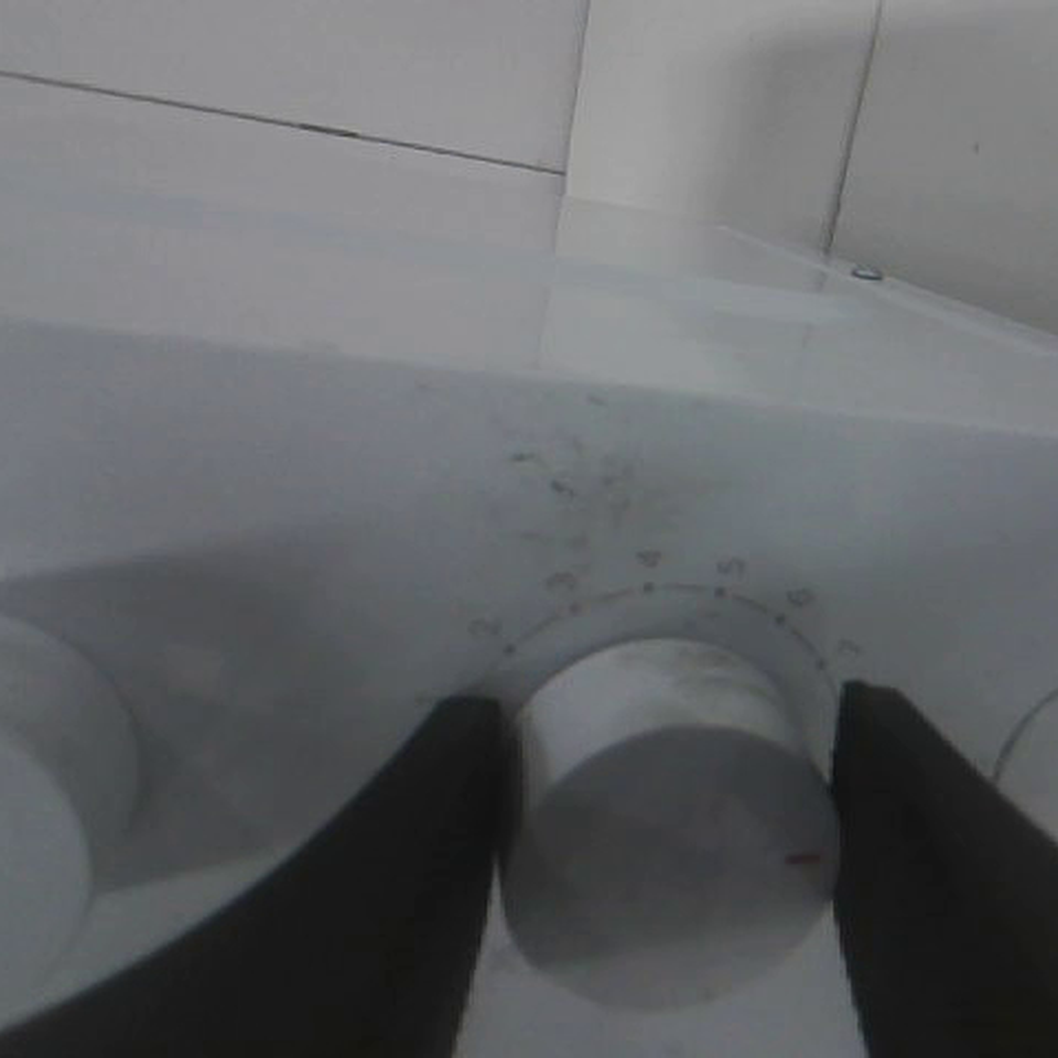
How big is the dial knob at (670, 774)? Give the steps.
Physical span ≈ 3.8 cm
Opposite edges: (670, 638), (670, 1008)
Span in pixels = 1008 − 638 = 370 px
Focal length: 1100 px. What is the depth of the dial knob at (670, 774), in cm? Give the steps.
Depth = focal length × physical span / span in pixels = 1100 × 3.8 / 370 = 11.3 cm
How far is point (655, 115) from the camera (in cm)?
62.3
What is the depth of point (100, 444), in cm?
10.6
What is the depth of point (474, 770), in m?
0.102
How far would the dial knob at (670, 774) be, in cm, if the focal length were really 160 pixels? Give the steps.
Depth = focal length × physical span / span in pixels = 160 × 3.8 / 370 = 1.6 cm
